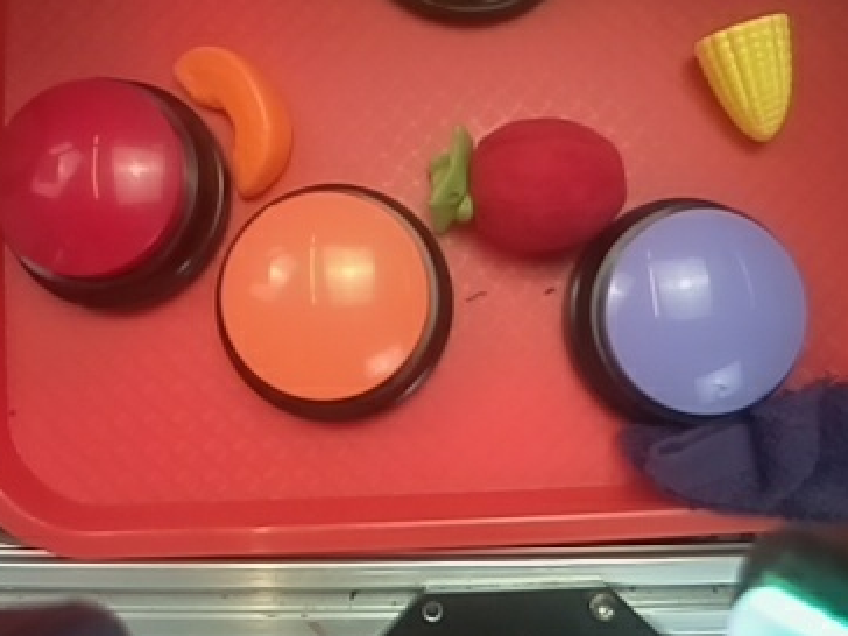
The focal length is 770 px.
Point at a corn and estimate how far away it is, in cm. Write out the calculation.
Location: (751, 71)
Edges: (736, 24), (781, 129)
Size in pixels = √((781 - 736)² + (129 - 24)²) = 114 px
Actual size ≈ 4.2 cm
Depth = focal length × actual size / size in pixels = 770 × 4.2 / 114 = 28.4 cm
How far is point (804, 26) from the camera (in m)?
0.302
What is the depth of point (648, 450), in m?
0.274
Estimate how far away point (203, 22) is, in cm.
29.7
